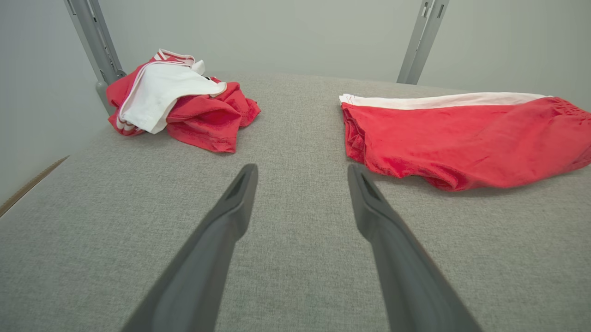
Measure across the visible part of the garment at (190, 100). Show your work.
Physical span ~ 19.5 cm
Edges: (109, 86), (258, 113)
Apparent span = sqrt((258 - 109)**2 + (113 - 86)**2) = 151 px
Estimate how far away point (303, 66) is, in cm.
75.3
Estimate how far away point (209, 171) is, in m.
0.23
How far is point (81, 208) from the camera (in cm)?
19.6
